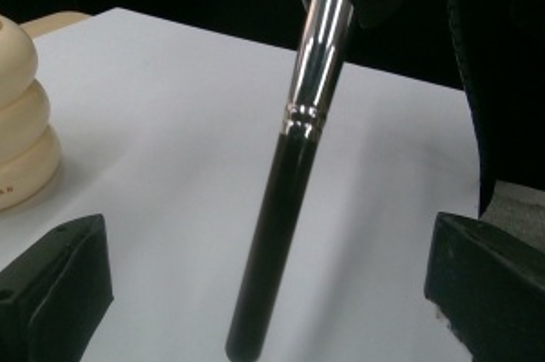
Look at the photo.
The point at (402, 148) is 0 cm above the tabletop.
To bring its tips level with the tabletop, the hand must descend 10 cm.
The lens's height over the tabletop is 18 cm.
